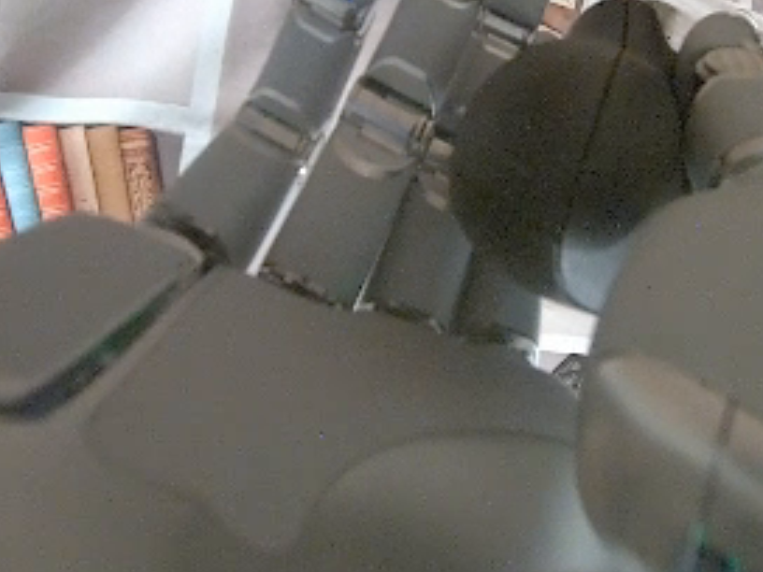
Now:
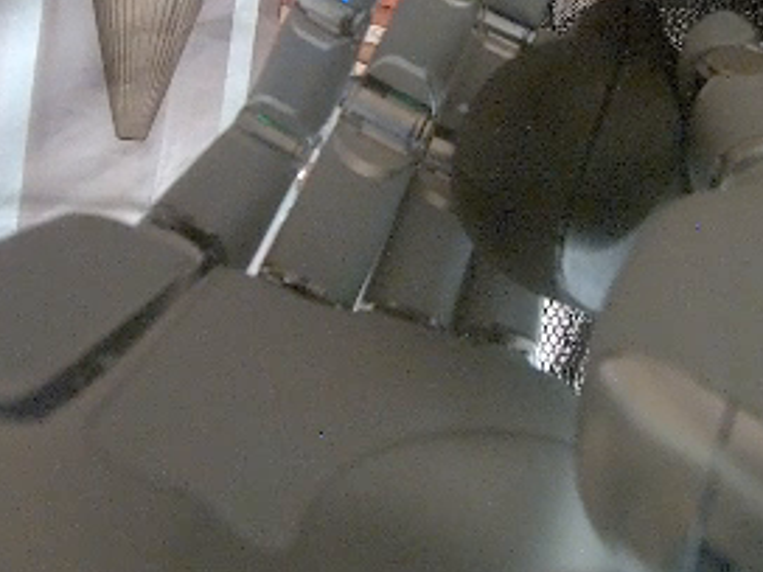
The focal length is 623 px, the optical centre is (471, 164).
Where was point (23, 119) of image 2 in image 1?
[220, 45]
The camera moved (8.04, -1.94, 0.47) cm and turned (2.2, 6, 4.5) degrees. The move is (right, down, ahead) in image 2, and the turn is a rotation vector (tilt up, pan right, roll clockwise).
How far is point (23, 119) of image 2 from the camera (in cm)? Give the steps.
Match in image 1: (220, 45)
Lens distortion: small, but non-square pixels can throw off triangulation
Estimated depth: about 46.4 cm
